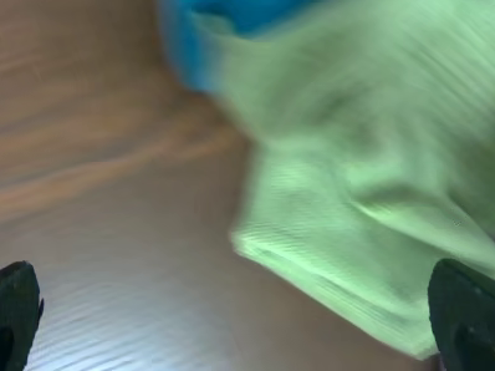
The camera depth at the green cloth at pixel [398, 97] is twenty-one centimetres.
The lateral and vertical move bringing the gripper in line with the green cloth is nine centimetres right and one centimetre up.
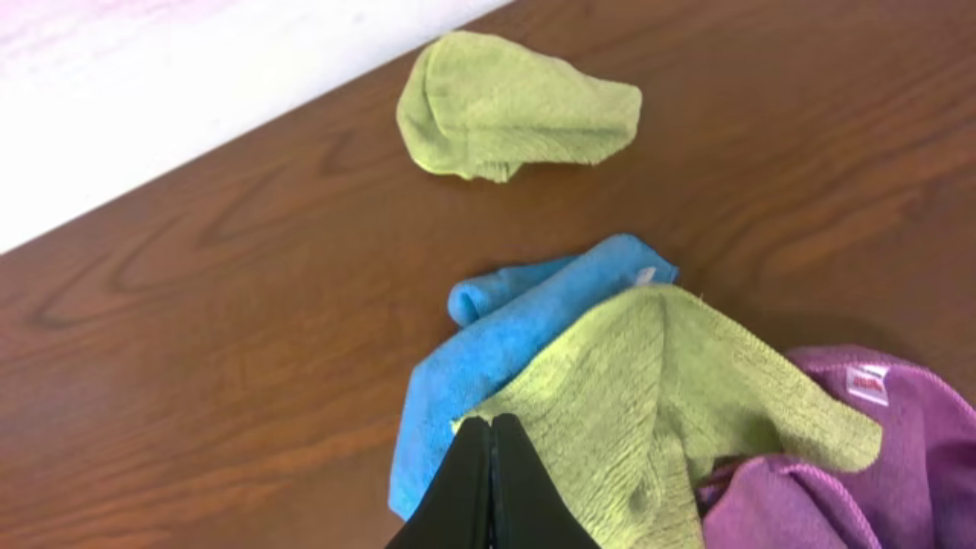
The camera depth at the blue cloth at pixel [520, 304] is thirty-one centimetres.
The lateral and vertical move bringing the gripper in line with the green cloth at pixel [504, 109] is one centimetre right and three centimetres up.
